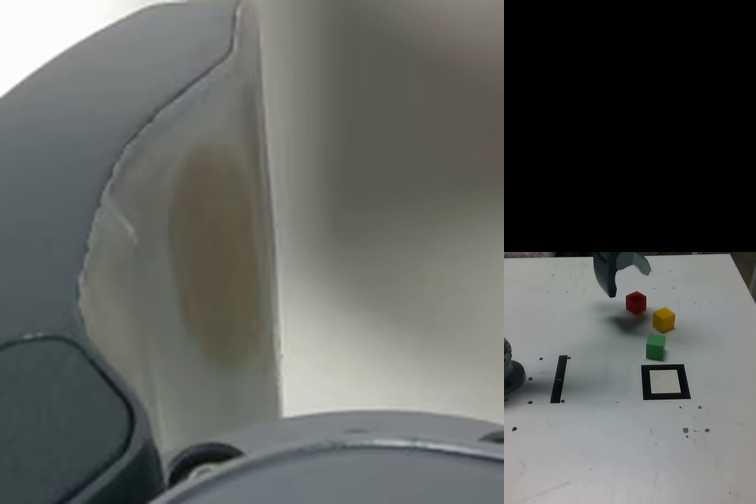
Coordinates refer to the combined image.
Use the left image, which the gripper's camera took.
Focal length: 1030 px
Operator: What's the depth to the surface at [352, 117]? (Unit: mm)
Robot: about 234 mm
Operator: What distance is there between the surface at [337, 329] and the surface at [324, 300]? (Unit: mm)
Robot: about 10 mm
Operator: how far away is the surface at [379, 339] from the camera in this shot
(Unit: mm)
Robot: about 273 mm
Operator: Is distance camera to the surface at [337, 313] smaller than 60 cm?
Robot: yes
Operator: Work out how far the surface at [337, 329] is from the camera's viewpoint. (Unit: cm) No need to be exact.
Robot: about 27 cm
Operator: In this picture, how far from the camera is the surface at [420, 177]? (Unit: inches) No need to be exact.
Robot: about 10 in
